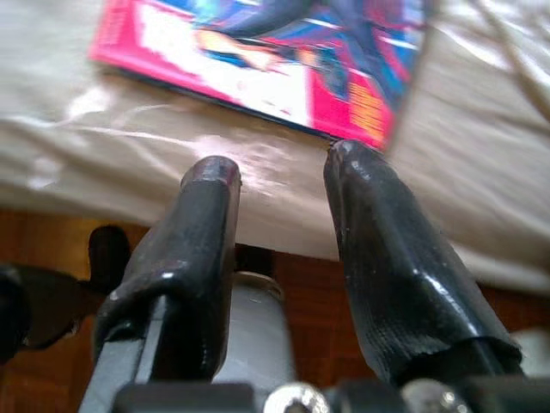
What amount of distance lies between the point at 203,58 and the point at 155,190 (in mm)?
105

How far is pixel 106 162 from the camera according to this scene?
0.851 ft

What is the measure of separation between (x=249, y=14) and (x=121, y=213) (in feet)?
0.595

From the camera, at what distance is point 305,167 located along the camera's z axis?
0.247 m

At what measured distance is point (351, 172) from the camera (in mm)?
79

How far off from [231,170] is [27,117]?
0.794ft

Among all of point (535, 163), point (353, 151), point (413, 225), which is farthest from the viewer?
point (535, 163)

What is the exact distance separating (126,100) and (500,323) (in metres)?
0.254

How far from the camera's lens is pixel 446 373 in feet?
0.208

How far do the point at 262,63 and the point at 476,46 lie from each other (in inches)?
5.95

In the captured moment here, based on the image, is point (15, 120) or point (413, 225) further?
point (15, 120)

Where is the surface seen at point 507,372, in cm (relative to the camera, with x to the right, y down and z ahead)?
(4.1, 2.9, 5.9)

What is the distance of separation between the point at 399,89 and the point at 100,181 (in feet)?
0.772

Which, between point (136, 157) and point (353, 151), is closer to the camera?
point (353, 151)

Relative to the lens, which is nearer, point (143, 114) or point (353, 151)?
point (353, 151)

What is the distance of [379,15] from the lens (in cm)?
24.0

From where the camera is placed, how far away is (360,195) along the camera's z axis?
0.072 metres

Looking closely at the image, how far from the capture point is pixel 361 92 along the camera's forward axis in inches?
9.44

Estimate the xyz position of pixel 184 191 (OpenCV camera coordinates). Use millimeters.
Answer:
(-18, -3, 73)

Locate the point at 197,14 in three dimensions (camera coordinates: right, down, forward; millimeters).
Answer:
(-52, -135, 242)

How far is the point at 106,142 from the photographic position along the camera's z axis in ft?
0.829

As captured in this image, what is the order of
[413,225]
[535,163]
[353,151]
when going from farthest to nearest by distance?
[535,163]
[353,151]
[413,225]

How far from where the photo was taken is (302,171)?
0.815 feet
